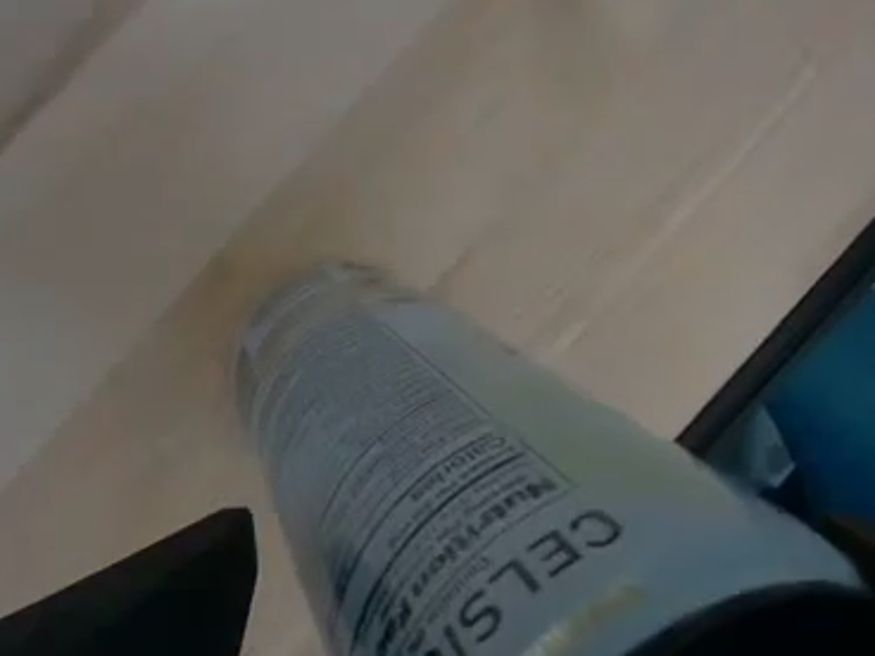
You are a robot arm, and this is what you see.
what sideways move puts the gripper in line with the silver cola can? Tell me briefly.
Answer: 0.5 centimeters left, more or less.
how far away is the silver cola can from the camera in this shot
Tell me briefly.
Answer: The camera is 7.2 centimeters from the silver cola can.
